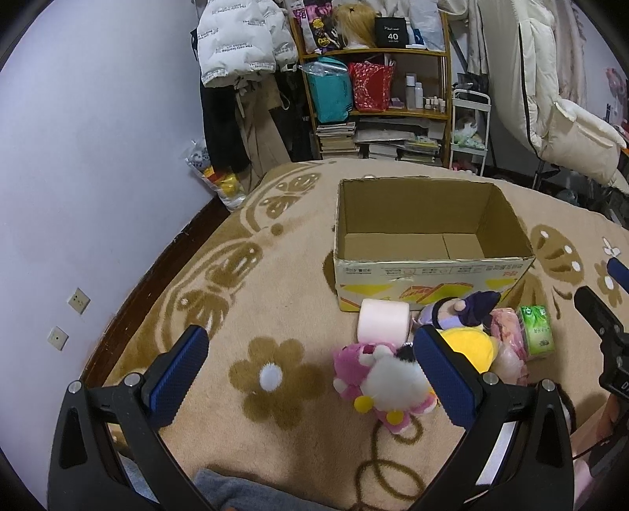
[request] Point to a pale pink roll.
[reply] (383, 318)
[request] Is the spot at (209, 233) in excess of 40 inches from the lens?
[reply] Yep
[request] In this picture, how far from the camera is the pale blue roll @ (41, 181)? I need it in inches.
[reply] Not found
[request] Guess how far the open cardboard box @ (429, 271) is from the lens. I need it in inches.
[reply] 8.8
[request] Where in the image do you see a flower-patterned blanket, and how far from the camera (in inches)?
[reply] (275, 275), 14.8 inches
